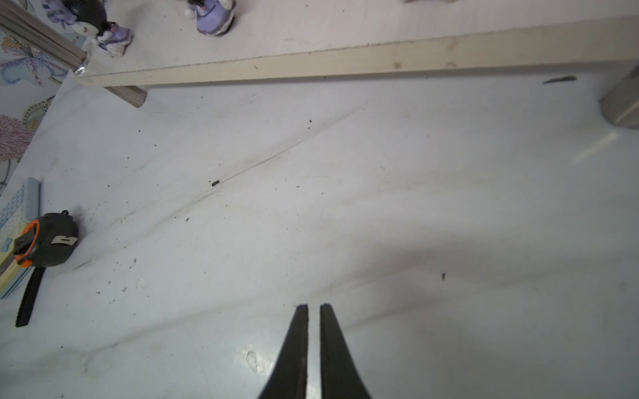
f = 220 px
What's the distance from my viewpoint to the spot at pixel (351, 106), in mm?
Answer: 173 mm.
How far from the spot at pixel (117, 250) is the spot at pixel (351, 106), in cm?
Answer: 27.5 cm.
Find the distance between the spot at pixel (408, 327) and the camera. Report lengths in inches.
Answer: 4.7 in.
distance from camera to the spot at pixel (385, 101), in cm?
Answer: 16.3 cm.
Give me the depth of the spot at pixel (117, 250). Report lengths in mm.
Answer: 238 mm.
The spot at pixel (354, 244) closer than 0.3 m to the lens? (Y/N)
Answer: Y.
